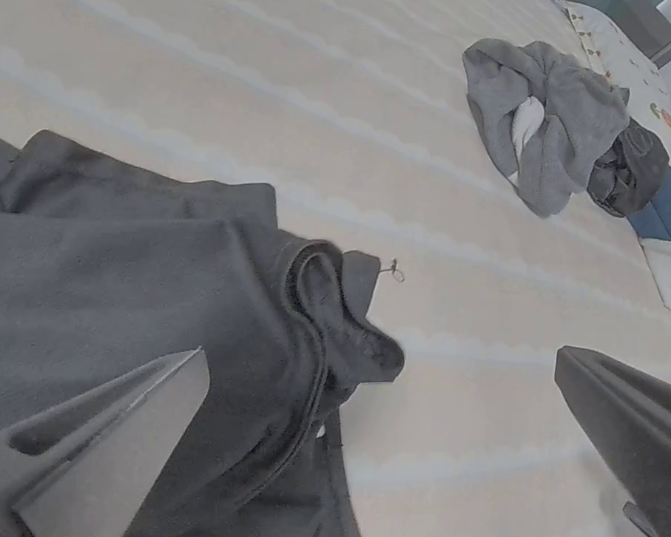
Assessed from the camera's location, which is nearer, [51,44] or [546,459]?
[51,44]

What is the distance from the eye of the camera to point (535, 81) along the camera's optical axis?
371 mm

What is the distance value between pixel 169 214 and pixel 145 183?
2.1 centimetres

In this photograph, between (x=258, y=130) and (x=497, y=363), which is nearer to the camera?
(x=258, y=130)

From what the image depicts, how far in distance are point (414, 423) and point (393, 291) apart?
8.1cm

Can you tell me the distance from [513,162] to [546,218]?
7.2 centimetres

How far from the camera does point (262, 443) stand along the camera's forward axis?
0.17 meters

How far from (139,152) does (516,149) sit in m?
0.34

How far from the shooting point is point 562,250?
359mm

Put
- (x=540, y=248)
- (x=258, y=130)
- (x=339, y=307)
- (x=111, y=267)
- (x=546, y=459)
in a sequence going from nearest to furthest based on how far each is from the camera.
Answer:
(x=111, y=267) < (x=339, y=307) < (x=258, y=130) < (x=546, y=459) < (x=540, y=248)

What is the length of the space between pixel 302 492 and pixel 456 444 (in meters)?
0.10

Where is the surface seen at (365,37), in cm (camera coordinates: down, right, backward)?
(-21.9, 2.6, -32.1)

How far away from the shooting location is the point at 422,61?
1.161 ft

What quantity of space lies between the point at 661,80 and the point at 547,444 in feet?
4.32

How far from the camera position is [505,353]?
27.4 centimetres

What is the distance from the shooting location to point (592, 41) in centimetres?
77.1

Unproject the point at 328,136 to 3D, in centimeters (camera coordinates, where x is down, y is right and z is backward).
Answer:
(-9.2, -0.6, -26.0)

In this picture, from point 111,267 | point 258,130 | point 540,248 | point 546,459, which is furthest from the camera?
point 540,248

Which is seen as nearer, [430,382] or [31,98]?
[31,98]

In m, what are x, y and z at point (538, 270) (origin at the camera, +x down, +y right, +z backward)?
(0.008, 0.186, -0.327)

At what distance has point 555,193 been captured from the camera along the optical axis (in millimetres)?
335

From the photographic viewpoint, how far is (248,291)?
0.605ft

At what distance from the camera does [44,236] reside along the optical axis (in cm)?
14.8
